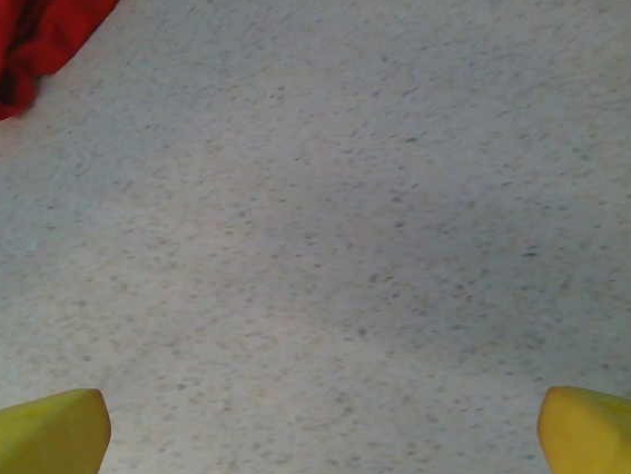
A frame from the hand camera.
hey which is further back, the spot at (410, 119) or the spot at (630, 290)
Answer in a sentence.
Of the pair the spot at (410, 119) and the spot at (630, 290), the one farther out is the spot at (410, 119).
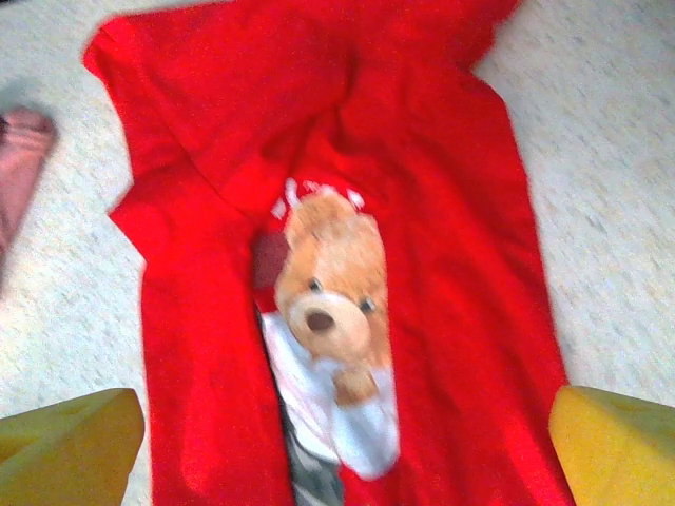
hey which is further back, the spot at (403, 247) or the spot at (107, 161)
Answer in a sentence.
Of the pair the spot at (403, 247) and the spot at (107, 161), the one farther out is the spot at (107, 161).
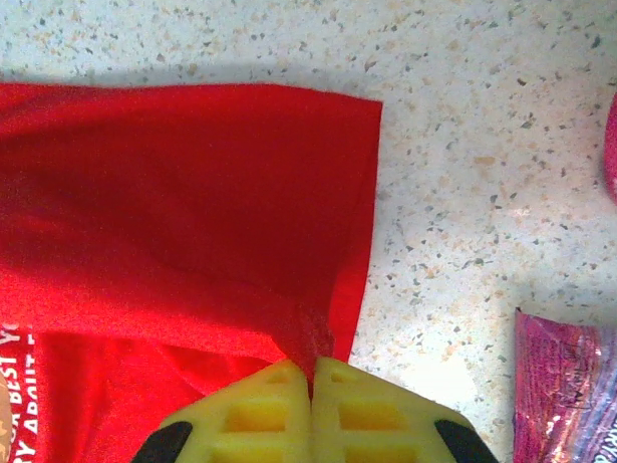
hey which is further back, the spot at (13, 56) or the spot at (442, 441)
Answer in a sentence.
Of the pair the spot at (13, 56) and the spot at (442, 441), the one farther out is the spot at (13, 56).
